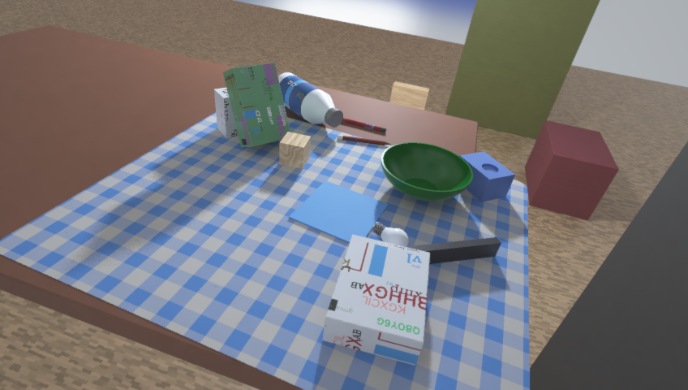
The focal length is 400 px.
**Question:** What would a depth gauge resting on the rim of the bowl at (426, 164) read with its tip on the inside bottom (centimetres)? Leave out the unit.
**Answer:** 4

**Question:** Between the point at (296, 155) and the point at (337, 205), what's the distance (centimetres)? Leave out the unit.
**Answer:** 11

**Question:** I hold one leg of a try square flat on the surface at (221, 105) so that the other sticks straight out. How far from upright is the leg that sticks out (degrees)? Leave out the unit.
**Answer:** 90

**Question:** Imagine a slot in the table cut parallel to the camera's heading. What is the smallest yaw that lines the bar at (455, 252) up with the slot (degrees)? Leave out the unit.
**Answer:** 71

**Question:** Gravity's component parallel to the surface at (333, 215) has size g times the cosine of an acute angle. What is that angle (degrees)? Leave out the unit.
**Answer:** 90

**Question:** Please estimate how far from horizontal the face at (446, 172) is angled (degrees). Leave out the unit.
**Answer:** 41

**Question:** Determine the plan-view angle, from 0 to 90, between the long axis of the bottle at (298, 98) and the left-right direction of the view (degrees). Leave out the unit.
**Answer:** 49

